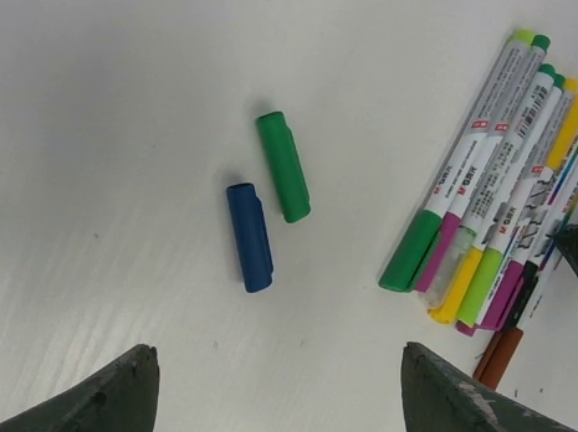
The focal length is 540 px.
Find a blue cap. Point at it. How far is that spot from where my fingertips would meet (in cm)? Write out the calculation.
Where the fingertips would meet: pixel (278, 354), depth ≈ 14.9 cm
Blue cap: pixel (245, 207), depth ≈ 20.4 cm
Ahead = object depth - fingertip depth = 20.4 - 14.9 = 5.5 cm
Right of the fingertips ≈ -1.3 cm
Down from the fingertips ≈ -4.9 cm
Total distance = sqrt(ahead^2 + right^2 + down^2) = sqrt(5.5^2 + (-1.3)^2 + (-4.9)^2) = 7.5 cm
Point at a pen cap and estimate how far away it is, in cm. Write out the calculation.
Pixel: (275, 135)
Opposite edges: (269, 114), (300, 218)
Apparent size = sqrt((300 - 269)^2 + (218 - 114)^2) = 109 px
Actual size ≈ 4.2 cm
Depth = focal length * actual size / apparent size = 540 * 4.2 / 109 = 20.8 cm
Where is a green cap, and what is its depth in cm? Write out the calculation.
Pixel: (422, 235)
Opposite edges: (393, 290), (432, 214)
Apparent size = sqrt((432 - 393)^2 + (290 - 214)^2) = 85 px
Actual size ≈ 4.0 cm
Depth = focal length * actual size / apparent size = 540 * 4.0 / 85 = 25.4 cm
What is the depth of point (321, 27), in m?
0.210
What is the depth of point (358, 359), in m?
0.264
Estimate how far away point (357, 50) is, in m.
0.221
